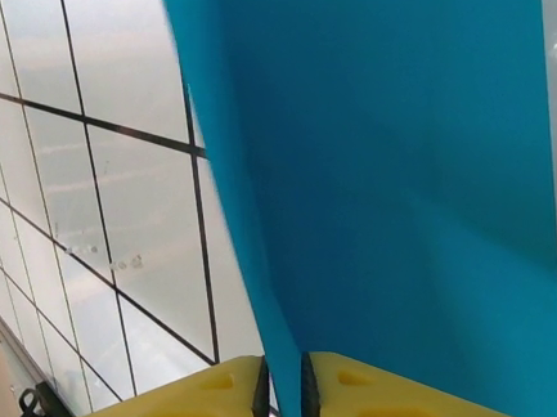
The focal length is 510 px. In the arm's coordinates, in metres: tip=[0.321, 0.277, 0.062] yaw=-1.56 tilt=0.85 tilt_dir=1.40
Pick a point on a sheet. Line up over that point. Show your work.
Sheet: pixel (377, 135)
Spot straight below the gripper: (429, 290)
Offset right in the image ≈ -0.017 m
Offset up in the image ≈ 0.036 m
Image right, in the arm's axes = (cos(yaw), sin(yaw)) = (cos(-1.56), sin(-1.56)) = (0.011, -1.000)
Image up, in the arm's axes = (-sin(yaw), cos(yaw)) = (1.000, 0.011)
Move = offset right × image right + offset up × image up = -0.017 × (0.011, -1.000) + 0.036 × (1.000, 0.011) = (0.036, 0.017) m
Target = tip + move = (0.321, 0.277) + (0.036, 0.017) = (0.357, 0.294) m
Length of the move = √(0.036² + 0.017²) = 0.040 m
Already lined up (within 0.02 m)? 0.040 ≥ 0.02, so no
